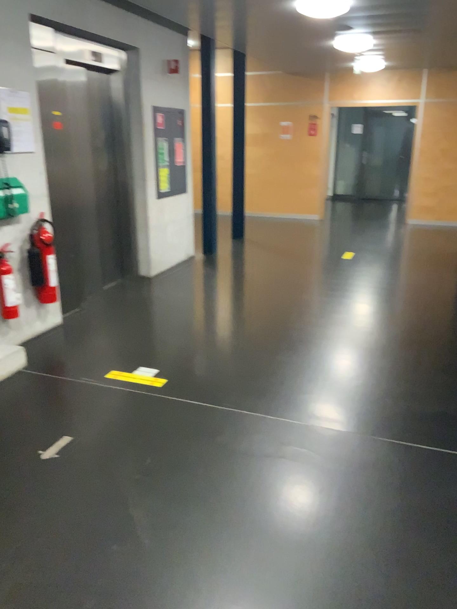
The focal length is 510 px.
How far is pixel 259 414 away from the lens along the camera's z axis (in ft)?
9.39

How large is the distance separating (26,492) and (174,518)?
0.68 metres

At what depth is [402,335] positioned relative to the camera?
3.96 meters

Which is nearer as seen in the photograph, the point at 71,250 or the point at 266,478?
the point at 266,478

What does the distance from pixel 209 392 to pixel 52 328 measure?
5.22 feet

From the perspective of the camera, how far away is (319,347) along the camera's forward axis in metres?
3.73

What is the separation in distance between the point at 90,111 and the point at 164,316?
2033 millimetres

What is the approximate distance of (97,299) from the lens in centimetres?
474

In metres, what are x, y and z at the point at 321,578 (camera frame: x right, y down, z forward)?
(0.33, 0.98, 1.77)

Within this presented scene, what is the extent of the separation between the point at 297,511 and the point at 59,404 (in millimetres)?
1539

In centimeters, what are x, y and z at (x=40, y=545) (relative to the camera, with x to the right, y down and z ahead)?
(-71, 94, 193)

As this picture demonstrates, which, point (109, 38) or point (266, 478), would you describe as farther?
point (109, 38)

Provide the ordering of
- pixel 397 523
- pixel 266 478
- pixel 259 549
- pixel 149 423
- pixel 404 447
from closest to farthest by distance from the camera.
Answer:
pixel 259 549
pixel 397 523
pixel 266 478
pixel 404 447
pixel 149 423

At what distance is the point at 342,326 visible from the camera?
4.15 meters

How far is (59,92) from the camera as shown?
431 centimetres

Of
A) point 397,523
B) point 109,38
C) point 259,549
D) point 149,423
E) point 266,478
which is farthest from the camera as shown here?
point 109,38

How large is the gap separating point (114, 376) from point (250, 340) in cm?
110

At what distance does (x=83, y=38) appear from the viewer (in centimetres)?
410

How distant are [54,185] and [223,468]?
9.45 feet

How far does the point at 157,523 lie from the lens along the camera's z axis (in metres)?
2.03

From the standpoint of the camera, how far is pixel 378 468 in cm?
238

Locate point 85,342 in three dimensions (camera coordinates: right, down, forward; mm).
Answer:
(-1057, 334, 3781)

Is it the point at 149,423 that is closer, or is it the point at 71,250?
the point at 149,423
